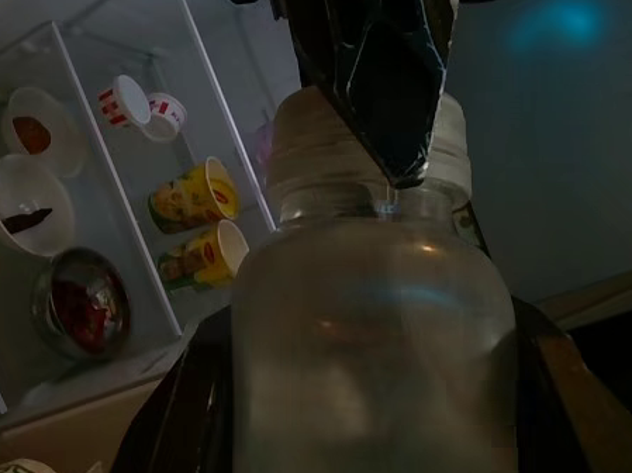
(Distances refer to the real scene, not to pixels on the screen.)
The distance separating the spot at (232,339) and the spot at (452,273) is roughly 32 mm.
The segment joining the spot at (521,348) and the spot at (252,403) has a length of 38 mm.
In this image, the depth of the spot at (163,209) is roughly 708 mm.
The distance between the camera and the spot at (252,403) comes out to 78 mm.
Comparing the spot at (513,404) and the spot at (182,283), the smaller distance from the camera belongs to the spot at (513,404).
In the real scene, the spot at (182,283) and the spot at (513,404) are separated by 664 mm, point to point.
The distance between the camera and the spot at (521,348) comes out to 81 mm.
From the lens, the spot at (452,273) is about 79 mm away.
